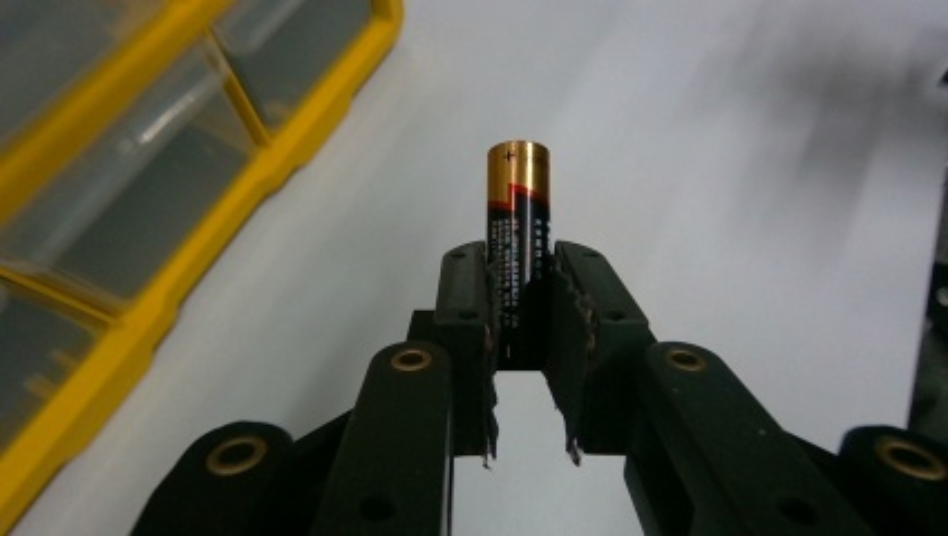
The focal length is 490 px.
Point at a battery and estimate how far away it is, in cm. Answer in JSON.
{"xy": [517, 159], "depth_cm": 9.2}
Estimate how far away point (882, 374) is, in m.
0.269
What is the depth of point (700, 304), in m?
0.279
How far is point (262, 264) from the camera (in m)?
0.277
